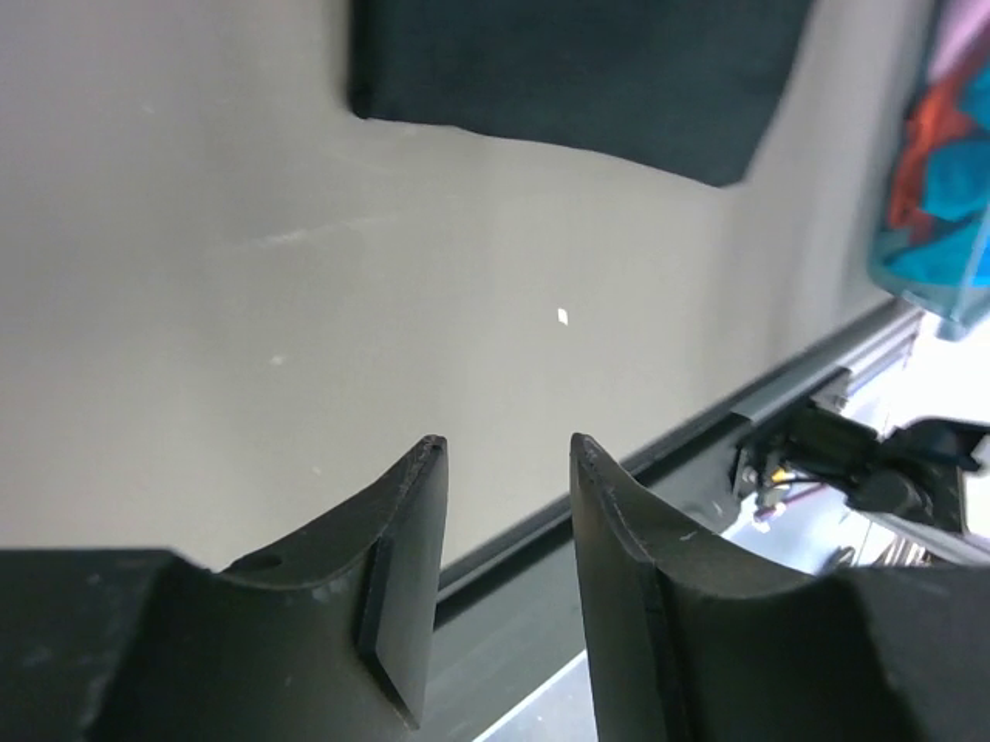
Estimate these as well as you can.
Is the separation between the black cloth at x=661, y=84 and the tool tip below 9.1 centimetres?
no
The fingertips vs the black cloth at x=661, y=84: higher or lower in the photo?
lower
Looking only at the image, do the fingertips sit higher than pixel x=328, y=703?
yes
